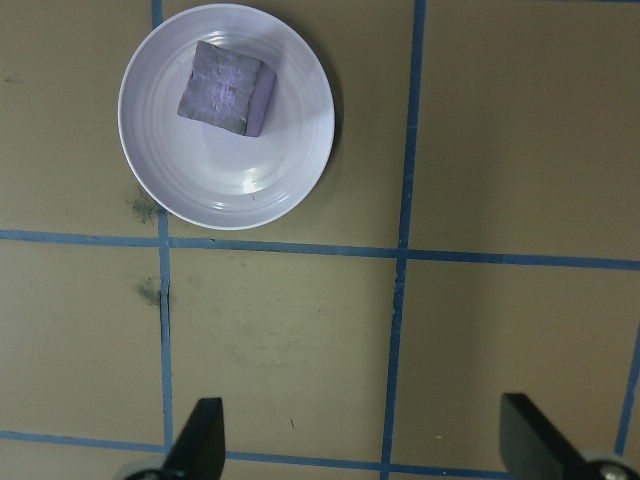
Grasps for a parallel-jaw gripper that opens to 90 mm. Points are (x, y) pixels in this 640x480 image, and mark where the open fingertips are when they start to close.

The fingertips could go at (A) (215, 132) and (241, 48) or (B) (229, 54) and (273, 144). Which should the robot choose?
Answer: A

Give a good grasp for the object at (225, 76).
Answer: [[223, 142], [233, 36]]

